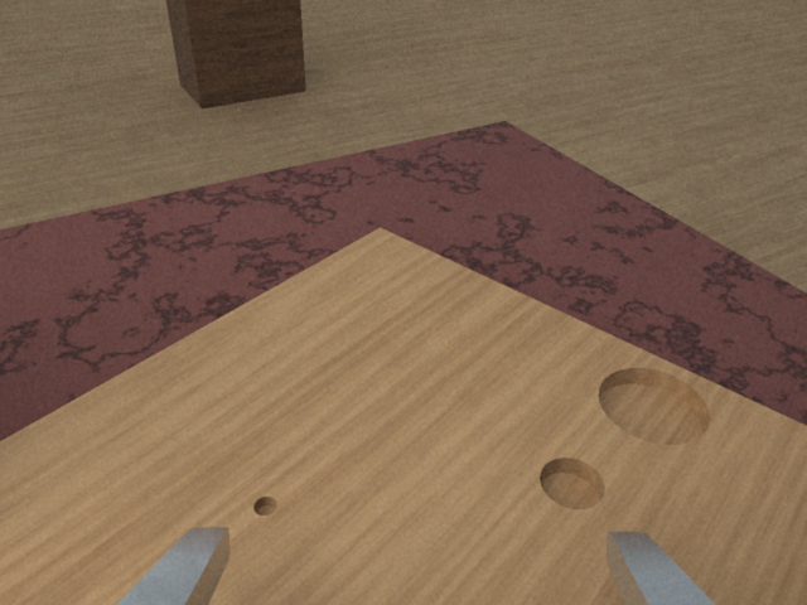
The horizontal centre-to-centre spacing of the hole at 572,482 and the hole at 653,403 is 1.6 inches.
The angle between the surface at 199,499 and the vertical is 90°.
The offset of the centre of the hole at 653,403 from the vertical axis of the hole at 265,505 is 4.5 inches.
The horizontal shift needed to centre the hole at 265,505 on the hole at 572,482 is 3.1 inches.
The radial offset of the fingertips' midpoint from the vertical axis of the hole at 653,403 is 3.8 inches.
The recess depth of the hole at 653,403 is 0.3 inches.
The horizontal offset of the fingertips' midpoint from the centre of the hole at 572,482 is 2.2 inches.
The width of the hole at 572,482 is 0.7 inches.
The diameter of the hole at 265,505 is 0.2 inches.
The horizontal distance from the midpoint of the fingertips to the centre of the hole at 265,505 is 1.8 inches.
